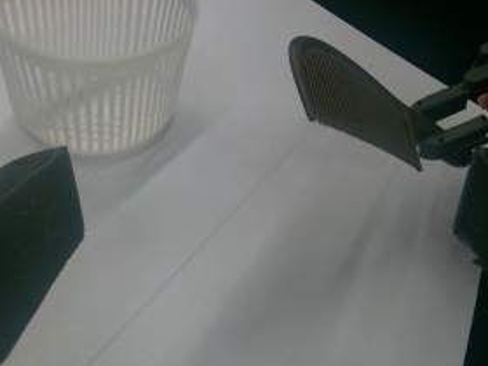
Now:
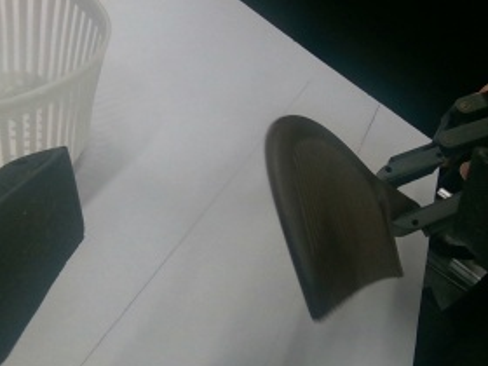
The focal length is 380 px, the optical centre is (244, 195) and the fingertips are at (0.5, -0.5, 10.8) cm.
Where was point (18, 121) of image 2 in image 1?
[124, 85]
